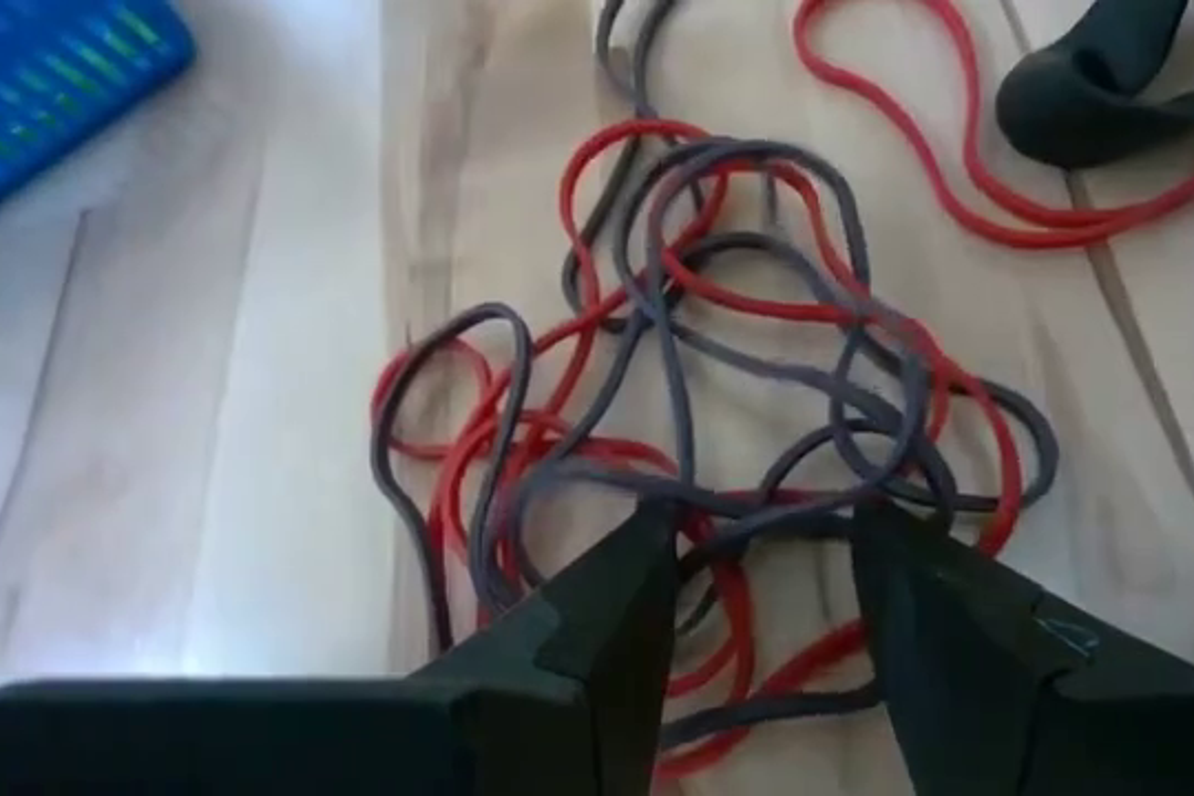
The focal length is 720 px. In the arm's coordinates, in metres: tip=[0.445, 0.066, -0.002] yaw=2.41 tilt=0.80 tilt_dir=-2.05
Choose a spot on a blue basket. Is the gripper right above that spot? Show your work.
Blue basket: pixel (85, 54)
Where the gripper would land: (769, 529)
Offset right in the picture ≈ -0.167 m
Offset up in the picture ≈ 0.129 m
Picture right, in the arm's axes = (cos(yaw), sin(yaw)) = (cos(2.41), sin(2.41)) = (-0.744, 0.668)
Picture up, in the arm's axes = (-sin(yaw), cos(yaw)) = (-0.668, -0.744)
Move = offset right × picture right + offset up × picture up = -0.167 × (-0.744, 0.668) + 0.129 × (-0.668, -0.744) = (0.038, -0.208) m
Goal = tip + move = (0.445, 0.066) + (0.038, -0.208) = (0.483, -0.142) m
Distance to move = √(0.038² + (-0.208)²) = 0.211 m
Lined up (within 0.02 m)? 0.211 ≥ 0.02, so no
